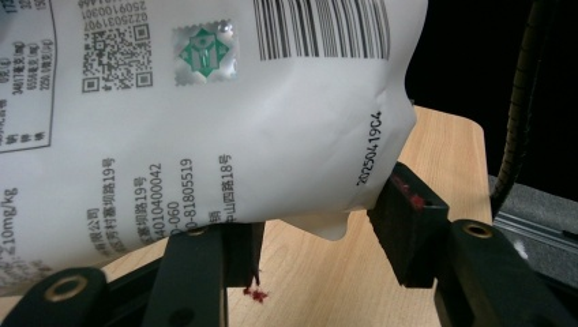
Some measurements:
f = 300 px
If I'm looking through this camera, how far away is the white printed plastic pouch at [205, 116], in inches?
2.4 in
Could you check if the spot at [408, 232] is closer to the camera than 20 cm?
yes
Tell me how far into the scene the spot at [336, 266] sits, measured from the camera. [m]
0.191 m
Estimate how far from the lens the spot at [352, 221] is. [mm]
222 mm
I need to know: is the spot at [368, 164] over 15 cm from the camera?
no
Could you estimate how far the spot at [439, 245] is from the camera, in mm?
70 mm
